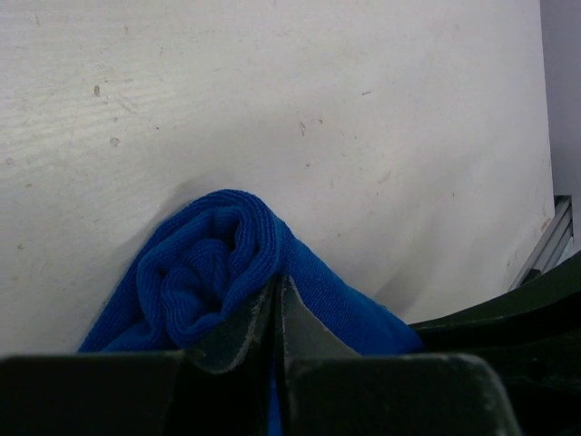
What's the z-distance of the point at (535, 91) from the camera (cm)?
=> 45.4
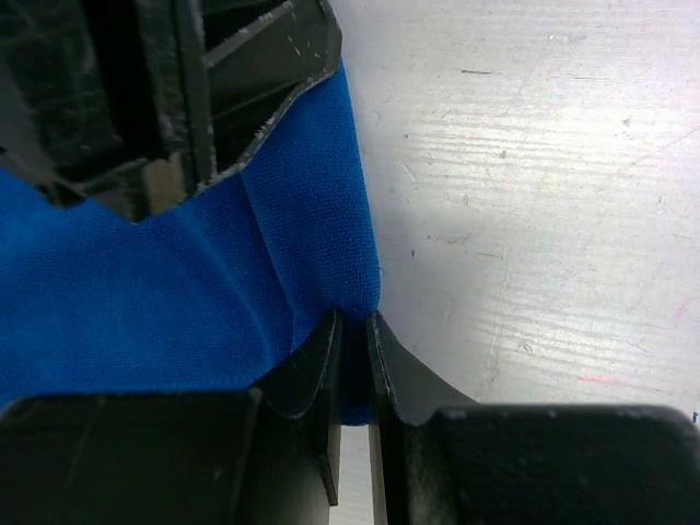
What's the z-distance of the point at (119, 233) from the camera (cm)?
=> 17.8
